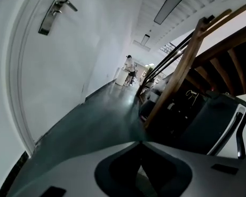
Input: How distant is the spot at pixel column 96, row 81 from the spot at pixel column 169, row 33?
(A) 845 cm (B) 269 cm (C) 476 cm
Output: (B)
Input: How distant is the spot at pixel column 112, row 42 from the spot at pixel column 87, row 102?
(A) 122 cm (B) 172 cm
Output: (A)
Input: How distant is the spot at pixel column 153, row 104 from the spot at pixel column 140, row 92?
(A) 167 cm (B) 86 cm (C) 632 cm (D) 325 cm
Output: (A)
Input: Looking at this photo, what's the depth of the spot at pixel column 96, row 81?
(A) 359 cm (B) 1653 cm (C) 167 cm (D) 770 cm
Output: (C)
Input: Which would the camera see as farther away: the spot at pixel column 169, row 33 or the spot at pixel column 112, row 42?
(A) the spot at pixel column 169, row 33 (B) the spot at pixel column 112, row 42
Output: (A)
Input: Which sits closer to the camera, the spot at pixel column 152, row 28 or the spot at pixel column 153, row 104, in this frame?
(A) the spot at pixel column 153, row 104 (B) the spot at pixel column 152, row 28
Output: (A)
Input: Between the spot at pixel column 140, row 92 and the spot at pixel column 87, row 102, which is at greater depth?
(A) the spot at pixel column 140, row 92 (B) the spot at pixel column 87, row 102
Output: (A)
